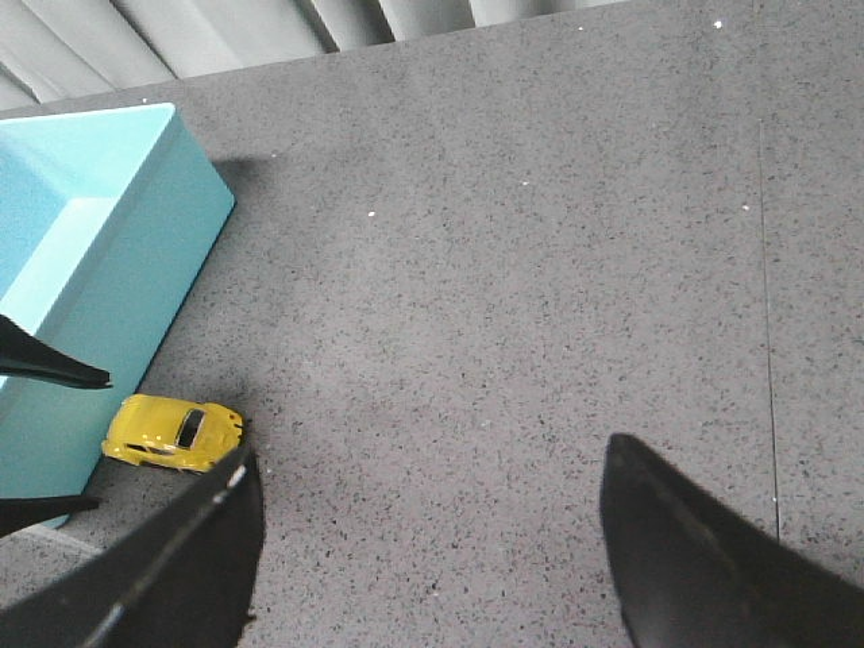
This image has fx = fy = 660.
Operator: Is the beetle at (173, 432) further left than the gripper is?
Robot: yep
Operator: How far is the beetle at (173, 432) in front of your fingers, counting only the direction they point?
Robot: 27.6 centimeters
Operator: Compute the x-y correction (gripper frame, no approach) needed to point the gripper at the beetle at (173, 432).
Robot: left: 16.9 centimeters, down: 15.5 centimeters
